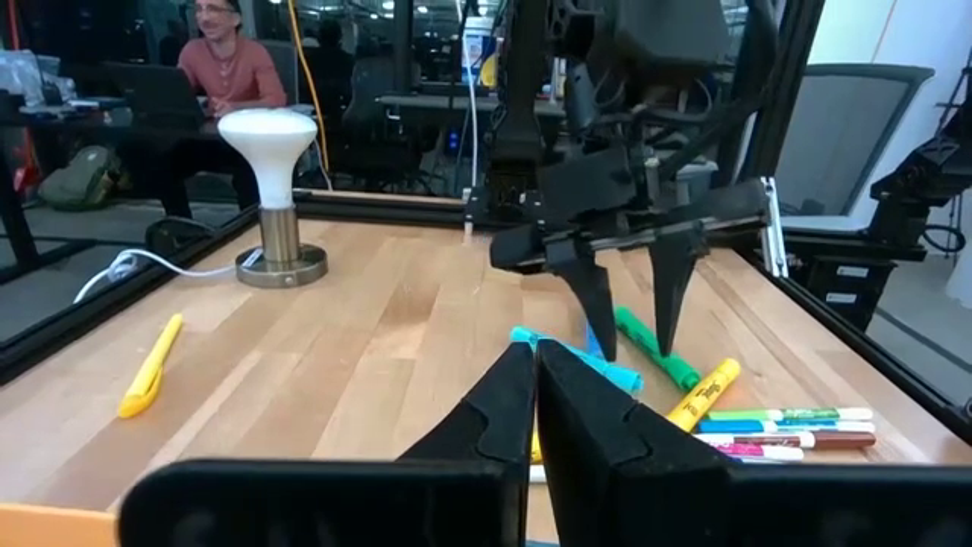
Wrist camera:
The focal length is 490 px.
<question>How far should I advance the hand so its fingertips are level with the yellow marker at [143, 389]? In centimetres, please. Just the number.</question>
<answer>20.5</answer>
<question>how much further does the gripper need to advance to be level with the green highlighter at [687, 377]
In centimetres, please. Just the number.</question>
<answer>26.0</answer>
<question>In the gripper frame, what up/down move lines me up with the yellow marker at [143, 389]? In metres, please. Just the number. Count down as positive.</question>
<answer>0.140</answer>
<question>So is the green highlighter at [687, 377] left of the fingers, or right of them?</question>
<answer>right</answer>
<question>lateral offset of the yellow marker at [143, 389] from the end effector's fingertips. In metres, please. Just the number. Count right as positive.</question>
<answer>-0.261</answer>
